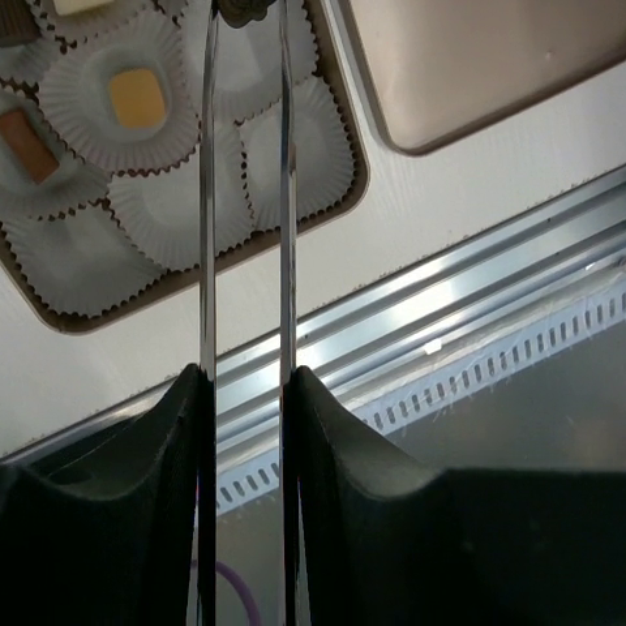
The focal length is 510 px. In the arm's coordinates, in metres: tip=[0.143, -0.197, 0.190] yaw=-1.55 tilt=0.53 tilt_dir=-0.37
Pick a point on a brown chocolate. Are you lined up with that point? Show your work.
Brown chocolate: pixel (39, 162)
Where the gripper would land: (190, 243)
Offset right in the picture ≈ -0.073 m
Offset up in the picture ≈ 0.047 m
Picture right, in the arm's axes = (cos(yaw), sin(yaw)) = (cos(-1.55), sin(-1.55)) = (0.021, -1.000)
Picture up, in the arm's axes = (-sin(yaw), cos(yaw)) = (1.000, 0.021)
Move = offset right × picture right + offset up × picture up = -0.073 × (0.021, -1.000) + 0.047 × (1.000, 0.021) = (0.045, 0.074) m
Goal = tip + move = (0.143, -0.197) + (0.045, 0.074) = (0.188, -0.123) m
Length of the move = √(0.045² + 0.074²) = 0.087 m
Lined up (within 0.02 m)? 0.087 ≥ 0.02, so no
